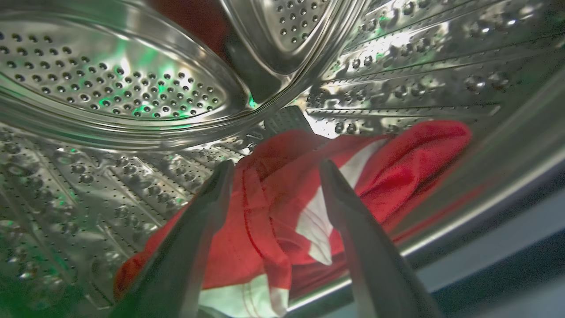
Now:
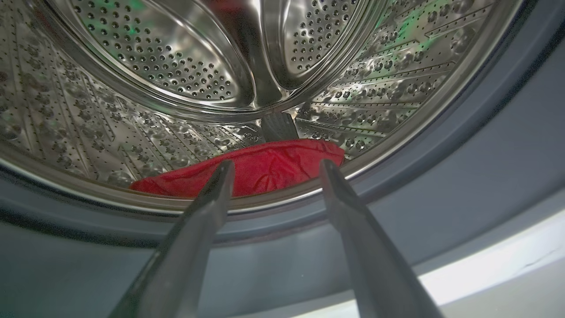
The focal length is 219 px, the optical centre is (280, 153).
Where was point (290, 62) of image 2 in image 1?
[279, 38]
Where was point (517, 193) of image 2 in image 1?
out of view
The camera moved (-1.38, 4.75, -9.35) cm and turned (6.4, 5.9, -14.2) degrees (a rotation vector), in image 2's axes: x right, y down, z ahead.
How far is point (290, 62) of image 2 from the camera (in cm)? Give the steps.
Match in image 1: (279, 38)
Lens distortion: small
Corrected for the turn = (279, 38) rotated by (-6.4, -5.9, 14.2) degrees = (281, 68)
Parallax in x = 281 − 290 = -9 px, too small to triangulate
Depth ≈ 43.5 cm
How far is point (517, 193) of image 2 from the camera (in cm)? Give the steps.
Match in image 1: out of view, so can't triangulate
Depth ≈ 11.6 cm
